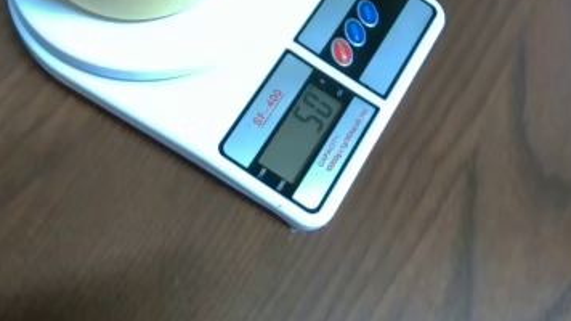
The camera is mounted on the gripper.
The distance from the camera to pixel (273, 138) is 25.0 cm.
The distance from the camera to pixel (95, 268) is 22.8 cm.
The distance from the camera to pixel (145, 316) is 22.3 cm.
